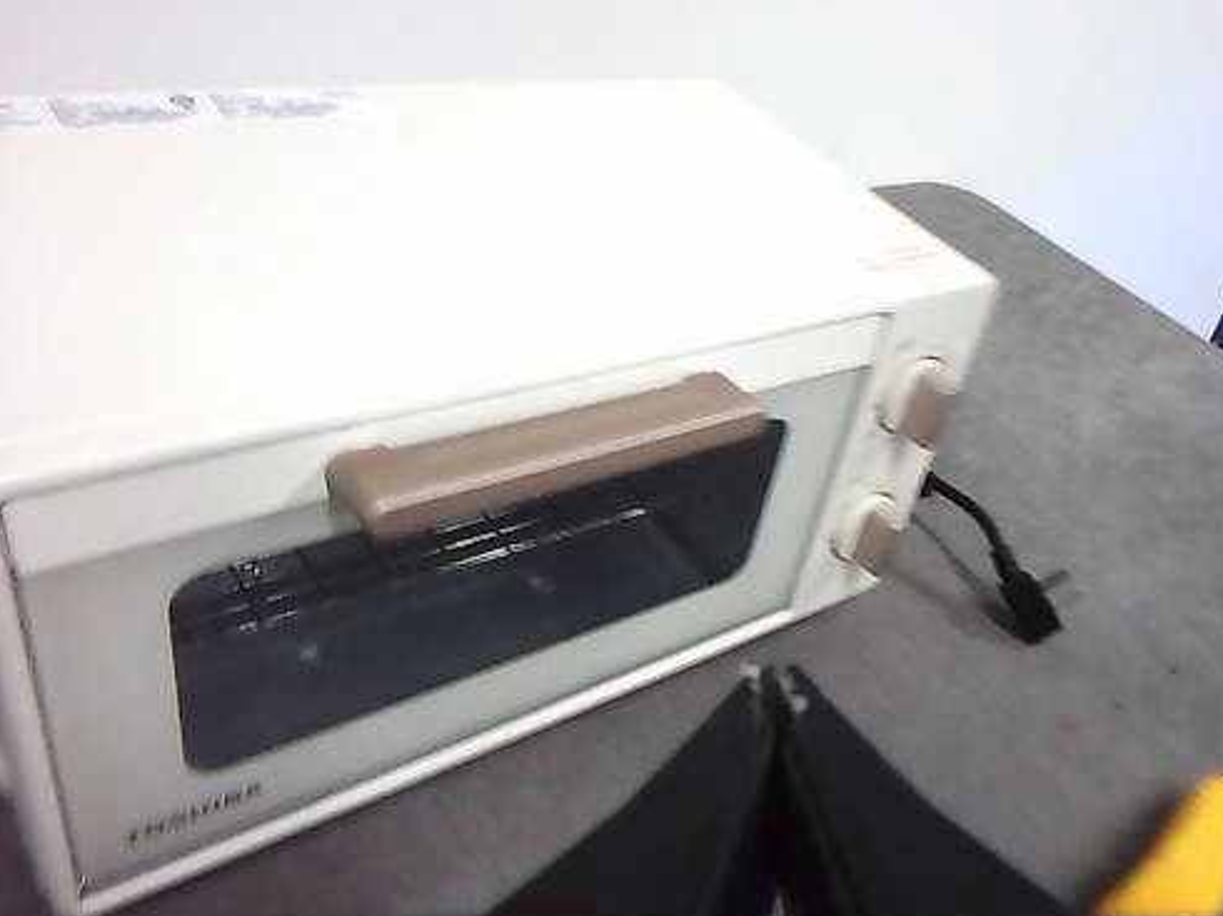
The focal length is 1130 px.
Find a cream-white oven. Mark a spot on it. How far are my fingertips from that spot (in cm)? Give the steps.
Where the fingertips would meet: at (784, 748), depth ≈ 12.3 cm
Cream-white oven: at (410, 418), depth ≈ 31.6 cm
Forward = object depth − fingertip depth = 31.6 − 12.3 = 19.3 cm
Right of the fingertips ≈ -10.3 cm
Down from the fingertips ≈ -4.6 cm
Distance = √(forward² + right² + down²) = √(19.3² + (-10.3)² + (-4.6)²) = 22.4 cm
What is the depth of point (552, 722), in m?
0.491
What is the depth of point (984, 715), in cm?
55.4
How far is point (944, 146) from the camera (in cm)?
106.7
